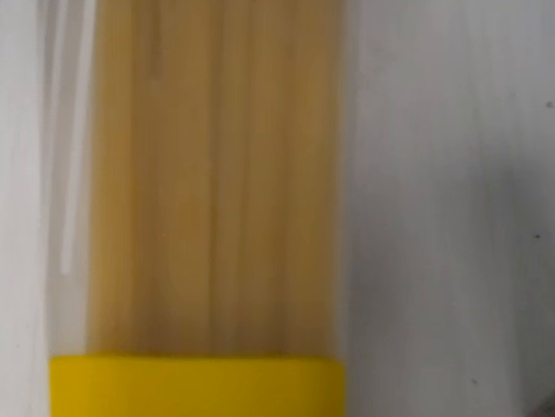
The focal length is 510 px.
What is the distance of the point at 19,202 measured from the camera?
0.138m

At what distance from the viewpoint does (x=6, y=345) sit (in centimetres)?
12.5

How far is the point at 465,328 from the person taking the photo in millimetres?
127

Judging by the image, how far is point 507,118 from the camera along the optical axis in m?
0.144

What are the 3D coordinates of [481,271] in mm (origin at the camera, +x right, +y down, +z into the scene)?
(48, 15, 131)

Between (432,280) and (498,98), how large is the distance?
0.163 ft

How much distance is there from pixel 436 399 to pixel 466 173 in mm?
54

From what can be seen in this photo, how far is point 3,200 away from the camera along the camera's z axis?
0.138 m

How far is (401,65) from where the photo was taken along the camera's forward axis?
15.0 cm

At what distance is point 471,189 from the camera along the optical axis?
13.8cm

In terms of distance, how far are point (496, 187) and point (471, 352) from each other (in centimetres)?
4.0

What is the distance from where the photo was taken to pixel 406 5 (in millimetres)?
155

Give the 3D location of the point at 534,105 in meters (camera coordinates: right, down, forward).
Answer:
(0.064, -0.024, 0.145)

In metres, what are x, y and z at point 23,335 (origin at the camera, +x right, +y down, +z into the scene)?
(-0.069, 0.032, 0.126)

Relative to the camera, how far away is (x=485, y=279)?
5.14 inches
